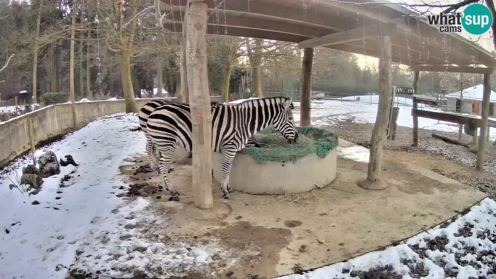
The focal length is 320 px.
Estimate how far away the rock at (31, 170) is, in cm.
647.7
